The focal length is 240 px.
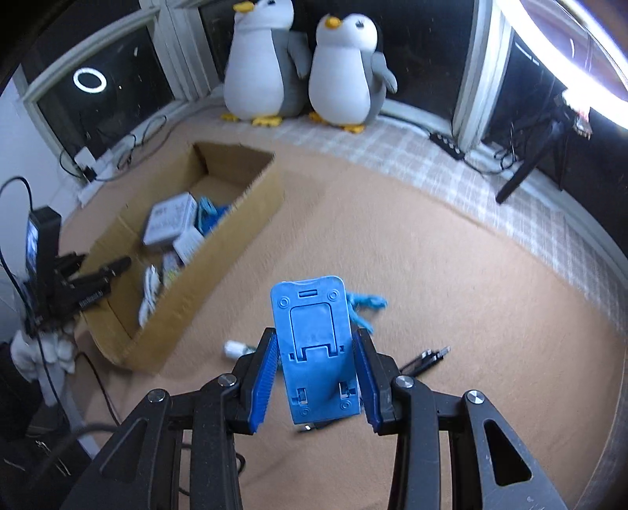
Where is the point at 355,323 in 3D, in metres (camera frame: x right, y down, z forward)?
(0.034, 0.043, 0.199)

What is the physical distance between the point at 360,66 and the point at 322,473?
0.475m

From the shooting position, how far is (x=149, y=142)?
1.449ft

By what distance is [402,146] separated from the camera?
326mm

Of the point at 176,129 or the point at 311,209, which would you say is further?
the point at 176,129

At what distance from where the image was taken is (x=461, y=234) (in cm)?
24.4

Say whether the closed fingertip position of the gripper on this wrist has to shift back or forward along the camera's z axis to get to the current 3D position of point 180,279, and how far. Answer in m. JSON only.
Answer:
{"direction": "forward", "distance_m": 0.047}

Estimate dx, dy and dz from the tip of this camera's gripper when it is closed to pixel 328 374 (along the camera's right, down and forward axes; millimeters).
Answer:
(5, 11, -24)

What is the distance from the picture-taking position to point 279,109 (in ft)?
1.196

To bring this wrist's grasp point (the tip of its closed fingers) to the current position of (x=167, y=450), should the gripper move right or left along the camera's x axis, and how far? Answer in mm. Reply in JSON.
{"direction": "left", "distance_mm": 44}

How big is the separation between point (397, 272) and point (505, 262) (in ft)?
0.473

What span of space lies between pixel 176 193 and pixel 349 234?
25.3 cm

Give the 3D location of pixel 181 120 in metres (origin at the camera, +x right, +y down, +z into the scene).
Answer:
(-0.352, -0.399, 0.471)

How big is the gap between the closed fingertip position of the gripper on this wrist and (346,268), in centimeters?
12.0

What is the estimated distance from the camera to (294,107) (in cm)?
36.7

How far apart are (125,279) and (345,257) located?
28.8 centimetres

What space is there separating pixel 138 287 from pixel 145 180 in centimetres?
25.2

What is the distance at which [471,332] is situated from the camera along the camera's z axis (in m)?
0.195

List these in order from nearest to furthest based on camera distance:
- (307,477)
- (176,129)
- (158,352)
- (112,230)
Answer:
(307,477) < (158,352) < (112,230) < (176,129)

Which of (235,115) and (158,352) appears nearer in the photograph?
(158,352)

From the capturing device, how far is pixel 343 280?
0.233 m

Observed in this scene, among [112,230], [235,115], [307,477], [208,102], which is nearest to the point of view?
[307,477]

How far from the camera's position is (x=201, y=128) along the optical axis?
1.379 feet

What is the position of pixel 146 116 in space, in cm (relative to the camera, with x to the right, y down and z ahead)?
(-49.8, -46.2, 47.4)

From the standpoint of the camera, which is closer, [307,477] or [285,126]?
[307,477]

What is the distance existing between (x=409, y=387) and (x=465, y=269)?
0.207m

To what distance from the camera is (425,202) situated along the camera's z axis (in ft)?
0.881
